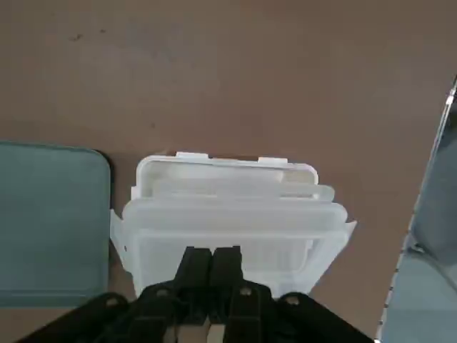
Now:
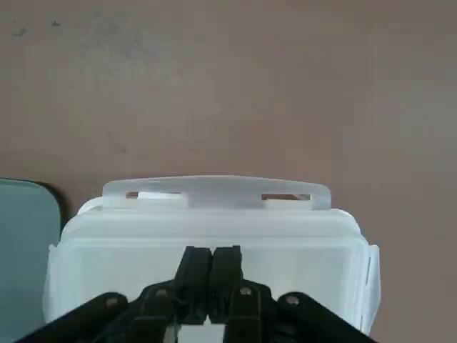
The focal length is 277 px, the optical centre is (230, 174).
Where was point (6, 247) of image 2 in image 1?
[71, 198]
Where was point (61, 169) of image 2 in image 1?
[108, 140]
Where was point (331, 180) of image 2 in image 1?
[306, 147]
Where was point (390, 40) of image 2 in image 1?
[350, 41]
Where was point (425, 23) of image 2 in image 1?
[376, 29]
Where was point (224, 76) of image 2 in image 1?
[228, 70]
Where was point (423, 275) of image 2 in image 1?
[372, 216]
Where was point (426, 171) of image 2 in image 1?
[376, 140]
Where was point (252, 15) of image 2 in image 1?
[249, 23]
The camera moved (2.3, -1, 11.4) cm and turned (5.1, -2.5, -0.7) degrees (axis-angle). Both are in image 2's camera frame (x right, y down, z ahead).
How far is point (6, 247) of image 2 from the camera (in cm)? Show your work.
In image 1: (71, 198)
Lens distortion: small
Corrected for the turn = (71, 198) rotated by (-5.1, 2.5, 0.7) degrees = (85, 220)
Disparity in x = 85 - 6 = 79 px
Pixels from centre = 85 - 230 = -145 px
Depth = (focal length * move right - pixels from centre * move ahead) / disparity = (277 * 2.3 - (-145) * 11.4) / 79 = (637.1 - (-1653)) / 79 = 2290.1 / 79 = 29.0 cm
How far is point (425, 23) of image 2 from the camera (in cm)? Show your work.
In image 1: (376, 29)
Lens distortion: small
Corrected for the turn = (376, 29) rotated by (-5.1, 2.5, 0.7) degrees = (387, 58)
Disparity in x = 387 - 425 = -38 px
Pixels from centre = 387 - 230 = 157 px
Depth = (focal length * move right - pixels from centre * move ahead) / disparity = (277 * 2.3 - 157 * 11.4) / (-38) = (637.1 - 1789.8) / (-38) = -1152.7 / (-38) = 30.3 cm
